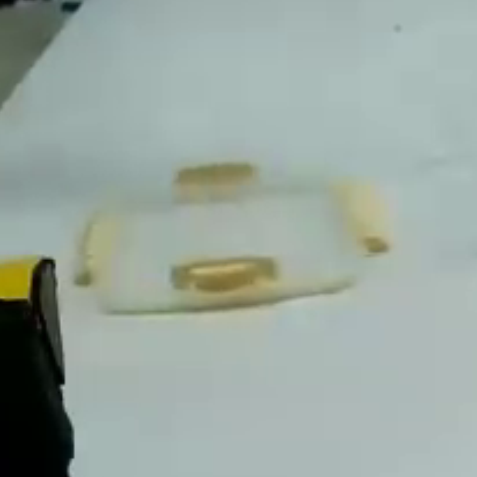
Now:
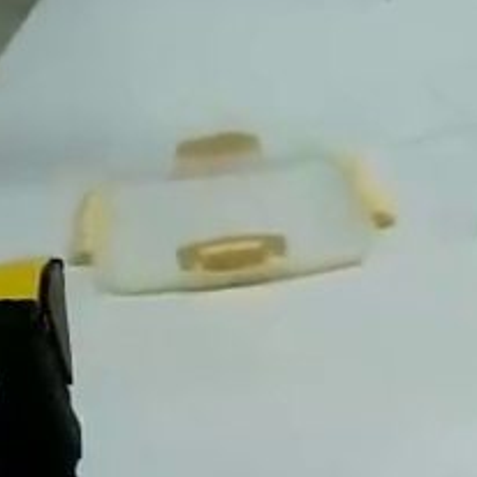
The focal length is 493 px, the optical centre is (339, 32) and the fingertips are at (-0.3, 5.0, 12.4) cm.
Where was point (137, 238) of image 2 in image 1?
[137, 260]
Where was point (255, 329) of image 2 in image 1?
[245, 347]
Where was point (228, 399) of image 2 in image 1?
[215, 411]
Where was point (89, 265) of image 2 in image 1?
[90, 285]
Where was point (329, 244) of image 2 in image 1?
[323, 267]
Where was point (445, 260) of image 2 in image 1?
[438, 284]
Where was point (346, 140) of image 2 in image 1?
[344, 168]
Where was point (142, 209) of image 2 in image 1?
[141, 233]
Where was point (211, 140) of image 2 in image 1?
[209, 168]
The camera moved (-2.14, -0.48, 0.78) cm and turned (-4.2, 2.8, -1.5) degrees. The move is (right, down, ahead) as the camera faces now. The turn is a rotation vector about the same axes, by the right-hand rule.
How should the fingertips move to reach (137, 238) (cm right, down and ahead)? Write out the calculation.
Match in image 1: (137, 260)
Lens distortion: too large to triangulate
Depth ≈ 27.9 cm
Right of the camera ≈ -13.0 cm
Down from the camera ≈ 13.3 cm
From the fingertips = (right, down, depth) - fingertips = (-13.0, 13.3, 27.9) - (-0.3, 5.0, 12.4) = (-12.7, 8.3, 15.5) cm
Would the fingertips close on that exact spot? no
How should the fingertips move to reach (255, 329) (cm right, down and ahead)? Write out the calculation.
Match in image 1: (245, 347)
Lens distortion: too large to triangulate
Depth ≈ 22.5 cm
Right of the camera ≈ -4.4 cm
Down from the camera ≈ 15.8 cm
From the fingertips = (right, down, depth) - fingertips = (-4.4, 15.8, 22.5) - (-0.3, 5.0, 12.4) = (-4.1, 10.8, 10.1) cm
Would the fingertips close on that exact spot? no
